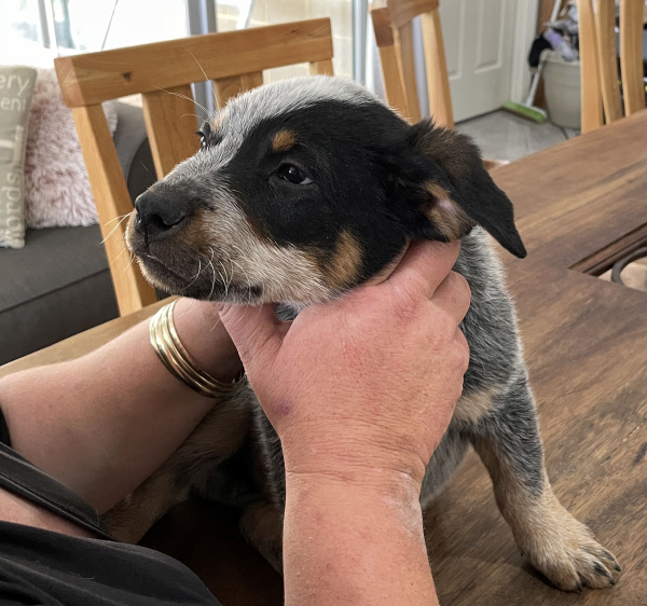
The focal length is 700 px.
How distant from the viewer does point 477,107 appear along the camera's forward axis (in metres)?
5.79

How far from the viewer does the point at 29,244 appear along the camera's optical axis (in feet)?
8.02

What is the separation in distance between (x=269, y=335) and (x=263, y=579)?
0.28 m

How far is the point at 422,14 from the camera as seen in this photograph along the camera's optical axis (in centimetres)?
215

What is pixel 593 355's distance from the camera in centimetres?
110

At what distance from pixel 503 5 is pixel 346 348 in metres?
5.69

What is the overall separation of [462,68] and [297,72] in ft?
7.55

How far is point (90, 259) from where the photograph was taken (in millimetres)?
2441

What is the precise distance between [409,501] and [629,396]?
0.52 metres

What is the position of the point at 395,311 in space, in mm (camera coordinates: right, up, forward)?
(74, -8, 721)

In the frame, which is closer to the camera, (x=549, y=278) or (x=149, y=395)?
(x=149, y=395)

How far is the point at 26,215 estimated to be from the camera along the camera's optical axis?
2549 millimetres

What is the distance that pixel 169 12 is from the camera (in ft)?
12.4

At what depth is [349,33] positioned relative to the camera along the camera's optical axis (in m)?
4.72

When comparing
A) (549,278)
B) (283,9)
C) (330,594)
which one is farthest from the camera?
(283,9)

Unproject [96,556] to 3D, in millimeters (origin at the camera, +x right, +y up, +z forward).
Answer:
(-180, -201, 555)

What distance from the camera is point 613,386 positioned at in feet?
3.38

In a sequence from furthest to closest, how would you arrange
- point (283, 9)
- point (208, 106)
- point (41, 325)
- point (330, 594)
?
point (283, 9)
point (208, 106)
point (41, 325)
point (330, 594)

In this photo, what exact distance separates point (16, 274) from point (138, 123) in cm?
78

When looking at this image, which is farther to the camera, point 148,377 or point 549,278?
point 549,278

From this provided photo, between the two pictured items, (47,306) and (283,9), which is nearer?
(47,306)

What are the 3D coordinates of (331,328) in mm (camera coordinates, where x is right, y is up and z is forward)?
(8, -25, 704)

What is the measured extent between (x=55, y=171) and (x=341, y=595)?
7.56ft
